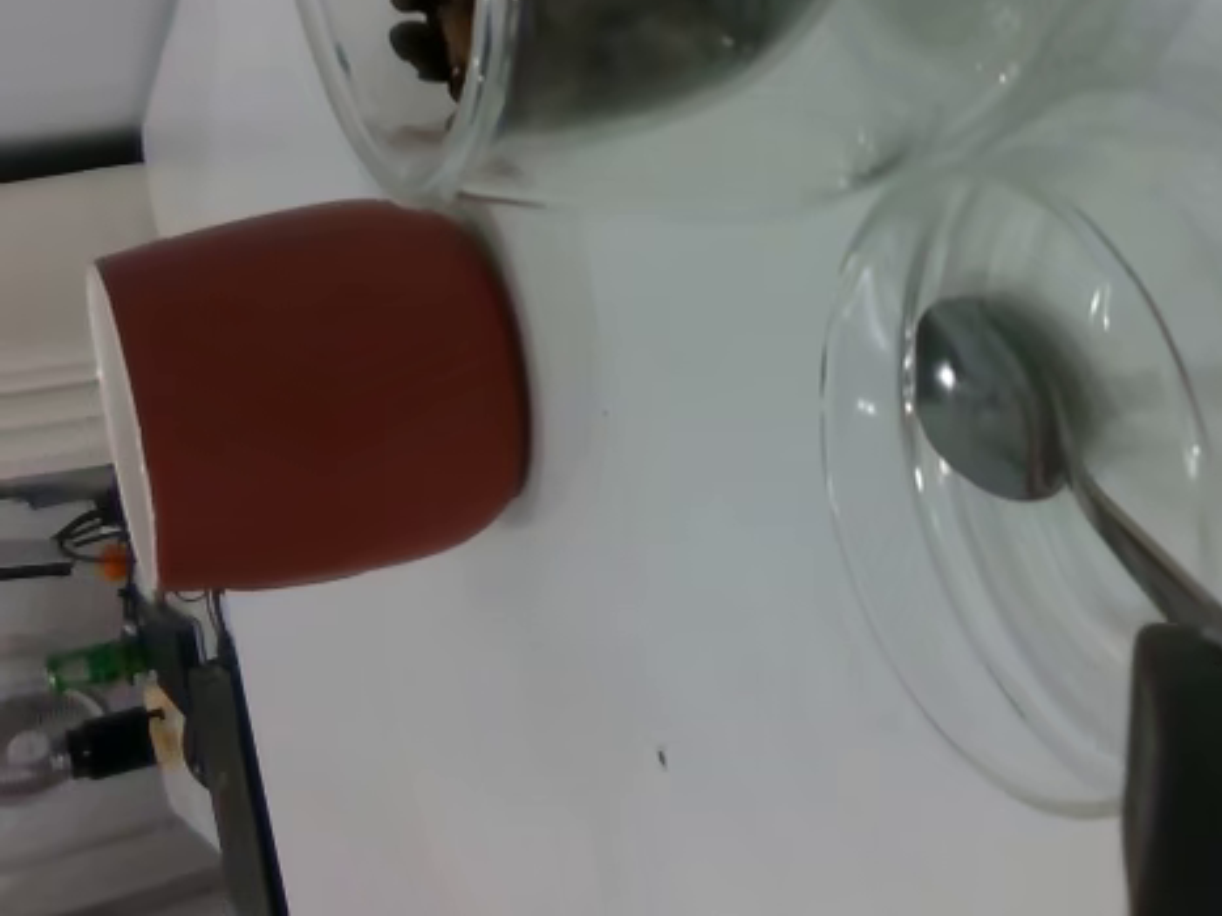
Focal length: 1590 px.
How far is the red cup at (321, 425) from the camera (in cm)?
38.3
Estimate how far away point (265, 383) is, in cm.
35.5
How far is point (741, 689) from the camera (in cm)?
30.7
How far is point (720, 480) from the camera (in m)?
0.301
